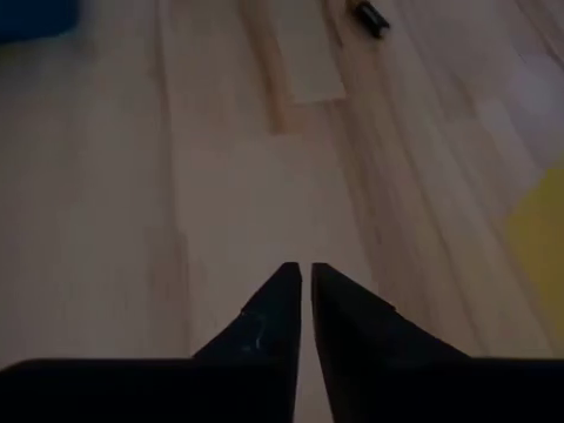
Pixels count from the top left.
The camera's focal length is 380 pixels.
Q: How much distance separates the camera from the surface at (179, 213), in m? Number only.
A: 0.243
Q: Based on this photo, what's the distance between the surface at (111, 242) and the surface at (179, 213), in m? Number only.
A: 0.045
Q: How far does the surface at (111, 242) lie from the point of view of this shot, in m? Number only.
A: 0.232
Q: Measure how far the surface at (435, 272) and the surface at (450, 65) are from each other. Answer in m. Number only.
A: 0.181
